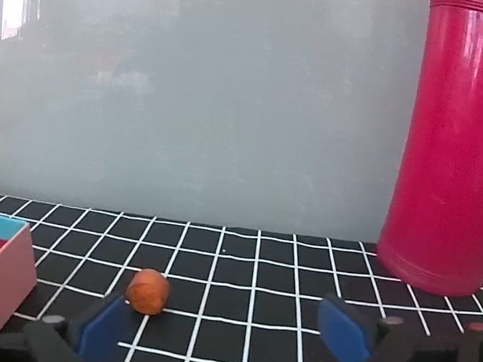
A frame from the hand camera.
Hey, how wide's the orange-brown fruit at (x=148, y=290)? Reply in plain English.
Maybe 1.2 in.
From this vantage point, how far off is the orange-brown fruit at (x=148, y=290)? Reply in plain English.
The camera is 11.3 in from the orange-brown fruit at (x=148, y=290).
